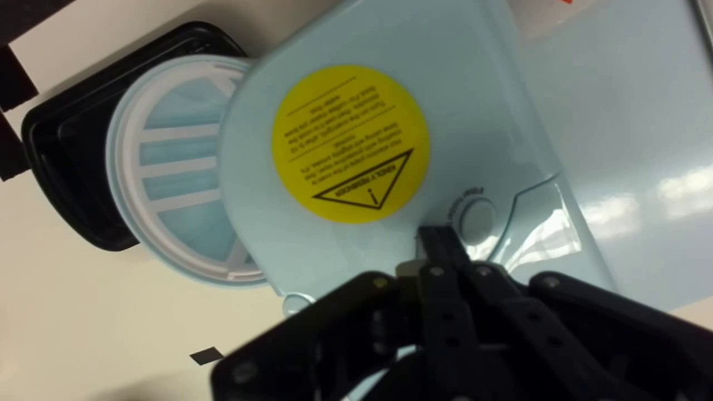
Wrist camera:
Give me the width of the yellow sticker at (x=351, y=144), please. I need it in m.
~0.07m
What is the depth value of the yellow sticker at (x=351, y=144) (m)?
~0.17m
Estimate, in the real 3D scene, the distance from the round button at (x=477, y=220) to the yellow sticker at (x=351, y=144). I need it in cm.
~6cm
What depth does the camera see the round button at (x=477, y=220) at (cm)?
~17cm
